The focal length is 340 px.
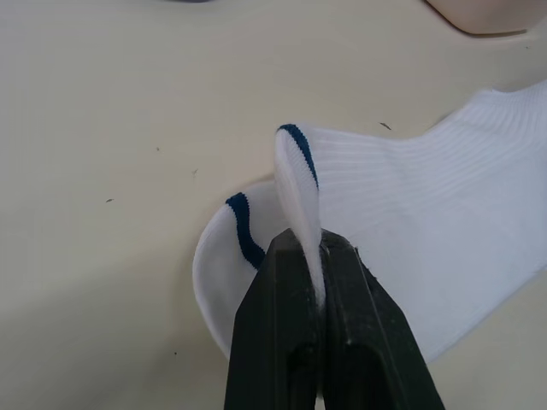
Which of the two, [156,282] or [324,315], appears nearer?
[324,315]

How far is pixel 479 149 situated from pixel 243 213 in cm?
14.2

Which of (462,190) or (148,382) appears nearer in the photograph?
(148,382)

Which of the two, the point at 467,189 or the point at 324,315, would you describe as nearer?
the point at 324,315

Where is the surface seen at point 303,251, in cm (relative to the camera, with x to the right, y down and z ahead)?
(0.7, 1.0, 7.2)

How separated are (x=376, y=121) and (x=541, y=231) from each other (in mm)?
97

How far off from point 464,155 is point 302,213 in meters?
0.130

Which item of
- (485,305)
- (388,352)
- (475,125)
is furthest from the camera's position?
(475,125)

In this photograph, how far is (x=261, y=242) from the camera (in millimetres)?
101

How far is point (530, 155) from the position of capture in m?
0.187

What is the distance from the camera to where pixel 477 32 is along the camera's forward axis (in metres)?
0.307

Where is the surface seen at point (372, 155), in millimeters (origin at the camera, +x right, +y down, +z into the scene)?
(41, -20, 141)

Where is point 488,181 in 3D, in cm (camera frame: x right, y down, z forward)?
(10.7, -1.1, 16.6)

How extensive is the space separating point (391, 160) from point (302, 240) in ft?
0.291

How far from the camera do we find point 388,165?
14.3cm

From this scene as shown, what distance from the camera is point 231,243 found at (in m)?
0.098

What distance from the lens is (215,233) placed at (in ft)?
0.324

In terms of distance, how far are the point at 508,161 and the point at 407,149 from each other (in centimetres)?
6.8

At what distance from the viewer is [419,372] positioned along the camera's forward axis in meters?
0.055

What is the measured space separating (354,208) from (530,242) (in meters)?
0.097

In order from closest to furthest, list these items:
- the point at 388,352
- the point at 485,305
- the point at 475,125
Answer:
the point at 388,352 < the point at 485,305 < the point at 475,125

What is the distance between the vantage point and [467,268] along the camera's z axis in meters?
0.133

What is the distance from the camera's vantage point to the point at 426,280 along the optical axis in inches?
4.82
